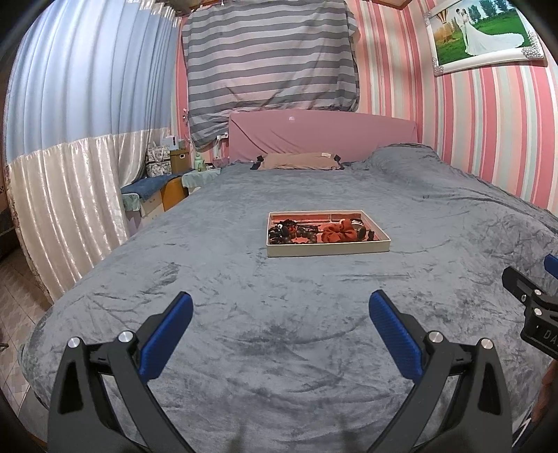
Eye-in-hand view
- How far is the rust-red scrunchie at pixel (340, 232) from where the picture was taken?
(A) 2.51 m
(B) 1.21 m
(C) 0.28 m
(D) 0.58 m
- D
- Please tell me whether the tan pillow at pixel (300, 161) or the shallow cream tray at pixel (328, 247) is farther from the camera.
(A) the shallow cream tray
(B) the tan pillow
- B
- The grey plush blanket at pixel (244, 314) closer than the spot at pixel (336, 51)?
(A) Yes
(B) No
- A
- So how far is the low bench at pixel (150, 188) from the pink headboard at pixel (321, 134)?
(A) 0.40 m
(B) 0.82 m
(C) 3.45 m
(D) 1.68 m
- D
